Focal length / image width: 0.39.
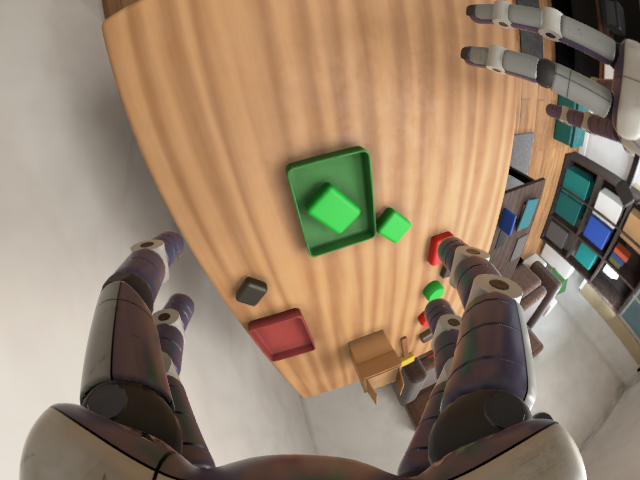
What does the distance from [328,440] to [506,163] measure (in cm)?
309.0

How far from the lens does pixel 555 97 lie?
4.313ft

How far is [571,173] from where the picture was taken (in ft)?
5.786

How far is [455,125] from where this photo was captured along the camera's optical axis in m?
0.369

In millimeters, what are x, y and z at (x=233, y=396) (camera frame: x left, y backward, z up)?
(456, -1099, -825)

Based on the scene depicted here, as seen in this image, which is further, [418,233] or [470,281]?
[418,233]

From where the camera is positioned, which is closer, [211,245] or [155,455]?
[155,455]

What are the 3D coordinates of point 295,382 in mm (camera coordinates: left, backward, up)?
(82, -753, -479)

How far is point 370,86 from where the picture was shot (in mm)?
304

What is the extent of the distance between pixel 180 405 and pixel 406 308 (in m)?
0.643

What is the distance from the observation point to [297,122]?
0.312m

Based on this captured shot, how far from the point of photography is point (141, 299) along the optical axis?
0.289 feet

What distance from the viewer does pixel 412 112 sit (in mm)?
340

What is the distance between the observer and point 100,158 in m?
0.603

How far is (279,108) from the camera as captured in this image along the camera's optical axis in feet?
0.968

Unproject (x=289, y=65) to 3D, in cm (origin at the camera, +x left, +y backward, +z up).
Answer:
(3.8, -26.4, 22.0)

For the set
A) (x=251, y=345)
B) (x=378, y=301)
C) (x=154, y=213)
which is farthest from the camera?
(x=251, y=345)

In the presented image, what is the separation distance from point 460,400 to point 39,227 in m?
0.738

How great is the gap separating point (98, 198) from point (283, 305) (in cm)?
68.8

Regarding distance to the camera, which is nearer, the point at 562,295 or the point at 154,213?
the point at 154,213

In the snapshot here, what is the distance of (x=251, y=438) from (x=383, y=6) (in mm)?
1672

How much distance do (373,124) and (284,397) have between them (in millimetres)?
2448

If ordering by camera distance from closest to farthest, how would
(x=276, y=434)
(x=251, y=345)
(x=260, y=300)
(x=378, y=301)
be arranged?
(x=260, y=300) < (x=378, y=301) < (x=276, y=434) < (x=251, y=345)
